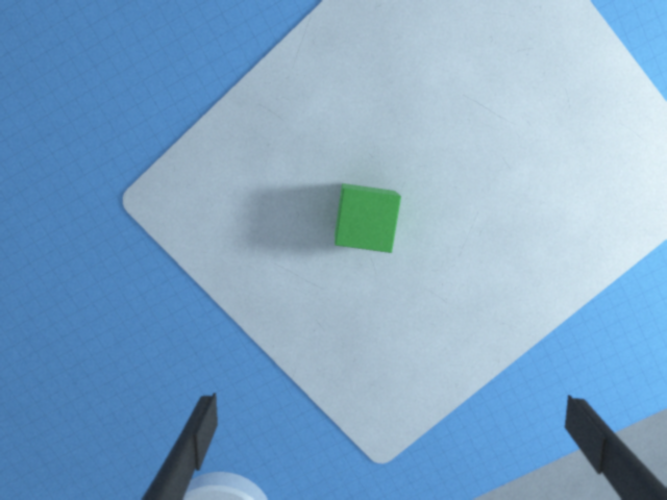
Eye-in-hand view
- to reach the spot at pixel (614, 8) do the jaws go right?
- Yep
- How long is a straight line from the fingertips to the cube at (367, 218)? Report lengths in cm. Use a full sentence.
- The cube at (367, 218) sits 27.2 cm from the gripper's fingertips.
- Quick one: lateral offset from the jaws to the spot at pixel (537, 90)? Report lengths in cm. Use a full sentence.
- The left/right displacement of the spot at pixel (537, 90) relative to the tool tip is 13.6 cm right.
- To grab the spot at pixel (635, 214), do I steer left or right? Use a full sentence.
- To center on the spot at pixel (635, 214), the arm must translate right.
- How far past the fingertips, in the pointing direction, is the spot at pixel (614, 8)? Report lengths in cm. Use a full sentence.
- Ignoring sideways offset, the spot at pixel (614, 8) is ahead of the fingertips along the approach axis by 32.5 cm.
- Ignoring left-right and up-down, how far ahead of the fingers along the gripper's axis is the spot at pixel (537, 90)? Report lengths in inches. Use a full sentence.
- For the fingertips to be even with the spot at pixel (537, 90), the arm must advance 12.6 in.
